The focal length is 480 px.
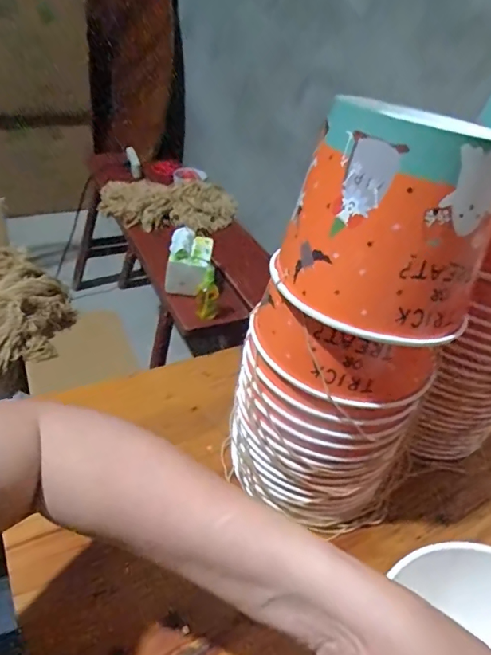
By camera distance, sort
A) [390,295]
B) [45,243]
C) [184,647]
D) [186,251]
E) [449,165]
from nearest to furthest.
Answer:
1. [449,165]
2. [390,295]
3. [184,647]
4. [186,251]
5. [45,243]

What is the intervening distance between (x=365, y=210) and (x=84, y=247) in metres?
1.541

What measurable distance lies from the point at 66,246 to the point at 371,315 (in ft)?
5.075

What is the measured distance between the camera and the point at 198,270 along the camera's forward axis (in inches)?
41.07

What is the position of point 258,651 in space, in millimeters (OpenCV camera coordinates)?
(10, 258, 380)

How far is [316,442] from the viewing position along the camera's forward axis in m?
0.411

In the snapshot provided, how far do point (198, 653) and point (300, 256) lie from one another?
12.39 inches

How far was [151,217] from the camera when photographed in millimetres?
1299

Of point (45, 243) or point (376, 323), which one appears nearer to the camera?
point (376, 323)

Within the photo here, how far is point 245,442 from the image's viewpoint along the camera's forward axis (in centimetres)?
45.9

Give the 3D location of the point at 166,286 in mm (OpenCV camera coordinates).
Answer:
(-173, -90, 1053)

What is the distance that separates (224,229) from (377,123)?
1.087 metres

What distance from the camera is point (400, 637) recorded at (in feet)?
0.659

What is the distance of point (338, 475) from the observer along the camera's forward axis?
1.398ft

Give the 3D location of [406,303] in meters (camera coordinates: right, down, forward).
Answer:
(0.109, -0.016, 0.324)

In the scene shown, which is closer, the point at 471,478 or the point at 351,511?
the point at 351,511

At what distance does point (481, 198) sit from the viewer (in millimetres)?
296

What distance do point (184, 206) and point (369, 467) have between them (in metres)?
1.023

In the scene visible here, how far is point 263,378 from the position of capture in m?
0.414

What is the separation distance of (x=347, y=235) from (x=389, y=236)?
0.088 feet

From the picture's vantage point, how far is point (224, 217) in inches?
54.54

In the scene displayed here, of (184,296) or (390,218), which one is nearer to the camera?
(390,218)

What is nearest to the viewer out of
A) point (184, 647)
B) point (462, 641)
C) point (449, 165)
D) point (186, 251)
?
point (462, 641)
